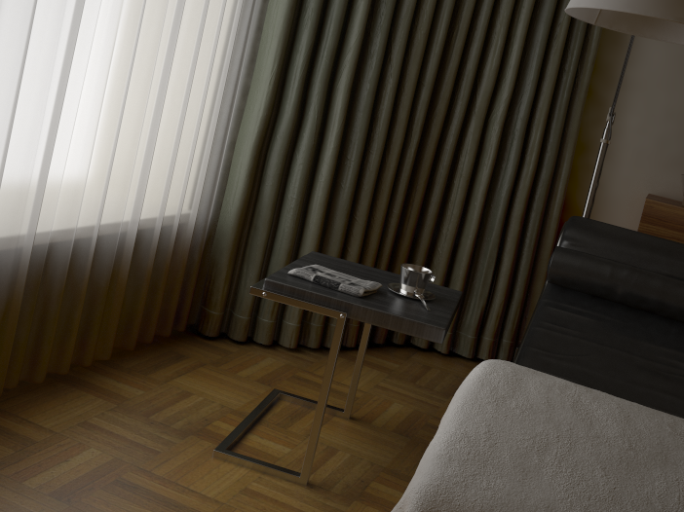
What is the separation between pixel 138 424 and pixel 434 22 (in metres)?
1.90

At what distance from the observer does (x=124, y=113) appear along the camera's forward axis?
2.64 metres

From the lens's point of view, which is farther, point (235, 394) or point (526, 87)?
point (526, 87)

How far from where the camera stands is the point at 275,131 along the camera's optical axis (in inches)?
129

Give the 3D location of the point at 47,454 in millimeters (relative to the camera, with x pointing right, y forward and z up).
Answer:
(-748, 2329, -498)

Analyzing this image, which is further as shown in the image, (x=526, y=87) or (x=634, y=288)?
(x=526, y=87)

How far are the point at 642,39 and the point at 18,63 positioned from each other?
9.24ft

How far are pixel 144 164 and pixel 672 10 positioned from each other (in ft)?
5.45

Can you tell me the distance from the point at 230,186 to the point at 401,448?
117cm

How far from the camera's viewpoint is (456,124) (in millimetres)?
3587

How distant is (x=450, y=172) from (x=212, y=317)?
1.18 m

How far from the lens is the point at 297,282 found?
2.45 m

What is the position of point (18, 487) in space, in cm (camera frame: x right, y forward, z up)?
(-76, 215, -53)

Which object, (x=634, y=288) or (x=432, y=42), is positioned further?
(x=432, y=42)

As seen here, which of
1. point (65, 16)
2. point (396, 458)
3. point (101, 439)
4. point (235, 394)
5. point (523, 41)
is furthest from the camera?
point (523, 41)

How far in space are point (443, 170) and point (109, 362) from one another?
1539mm

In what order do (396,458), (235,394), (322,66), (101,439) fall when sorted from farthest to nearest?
(322,66), (235,394), (396,458), (101,439)

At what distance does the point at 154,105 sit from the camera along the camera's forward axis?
2.72 metres

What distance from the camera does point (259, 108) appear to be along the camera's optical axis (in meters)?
3.21

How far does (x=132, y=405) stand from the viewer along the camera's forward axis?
271 centimetres

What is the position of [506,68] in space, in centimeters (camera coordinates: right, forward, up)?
(70, 360, 80)

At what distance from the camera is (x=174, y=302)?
3.20 meters

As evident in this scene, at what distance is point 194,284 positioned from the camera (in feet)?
10.8
